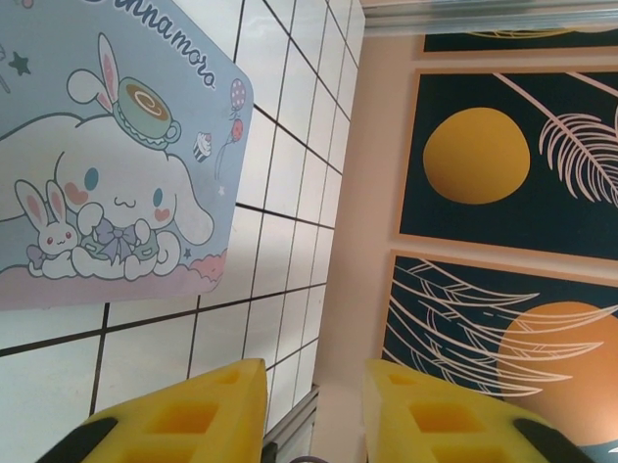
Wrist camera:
| depth at pixel (x=535, y=138) | 0.663m. |
| viewer distance to pixel (x=514, y=119) | 0.676m. |
| pixel (x=574, y=110) depth estimate | 0.646m. |
| depth to pixel (x=615, y=244) | 0.613m. |
| deeper object, pixel (x=240, y=34) vs pixel (x=221, y=122) | Pixel (x=240, y=34). |
